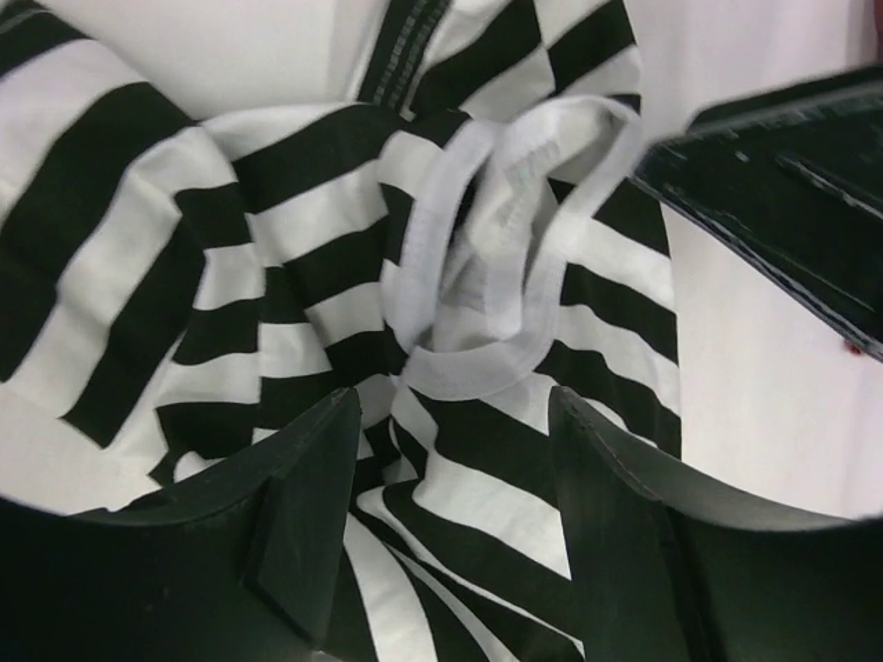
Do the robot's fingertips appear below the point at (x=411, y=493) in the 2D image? No.
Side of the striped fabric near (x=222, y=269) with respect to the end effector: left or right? Left.
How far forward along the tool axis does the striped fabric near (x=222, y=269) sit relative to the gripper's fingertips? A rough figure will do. 4 centimetres.
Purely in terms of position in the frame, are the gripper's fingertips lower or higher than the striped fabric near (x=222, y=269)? Lower.
